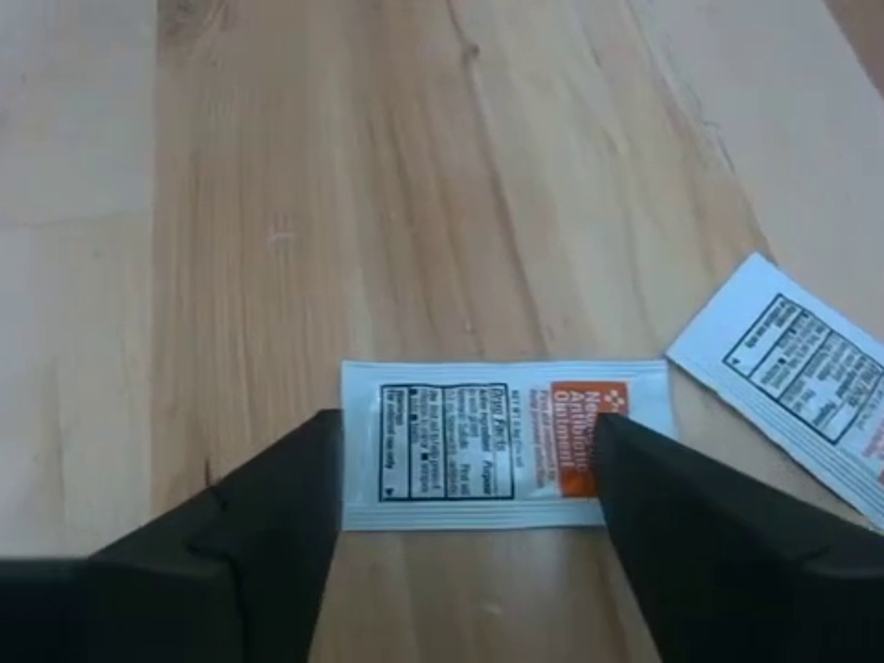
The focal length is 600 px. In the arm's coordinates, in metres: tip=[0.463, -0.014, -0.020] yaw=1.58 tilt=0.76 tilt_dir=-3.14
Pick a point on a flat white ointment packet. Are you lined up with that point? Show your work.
Flat white ointment packet: pixel (503, 442)
Where the gripper would land if lowered straight down: (471, 434)
Error right in the picture: about 0.005 m
Error up in the picture: about -0.003 m
Picture right, in the arm's axes = (cos(yaw), sin(yaw)) = (cos(1.58), sin(1.58)) = (-0.009, 1.000)
Picture up, in the arm's axes = (-sin(yaw), cos(yaw)) = (-1.000, -0.009)
Move = error right * picture right + error up * picture up = 0.005 * (-0.009, 1.000) + (-0.003) * (-1.000, -0.009) = (0.003, 0.005) m
Target = tip + move = (0.463, -0.014) + (0.003, 0.005) = (0.466, -0.009) m
Distance to move = sqrt(0.003^2 + 0.005^2) = 0.006 m
Lined up (within 0.02 m)? 0.006 < 0.02, so yes
